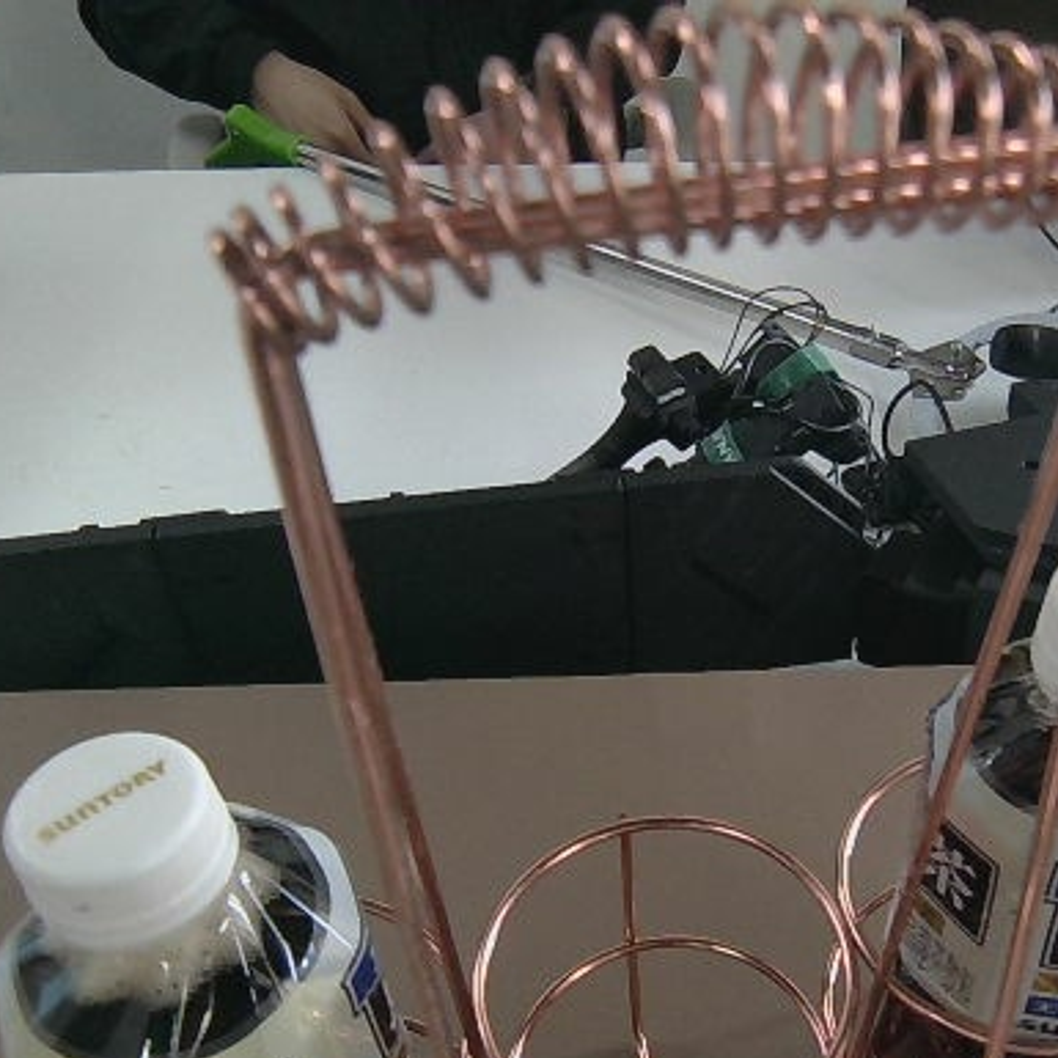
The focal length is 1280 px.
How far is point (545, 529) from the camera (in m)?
0.525
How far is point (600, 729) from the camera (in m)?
0.489
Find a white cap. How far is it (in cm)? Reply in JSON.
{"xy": [119, 836], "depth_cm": 19.6}
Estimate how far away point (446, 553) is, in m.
0.526
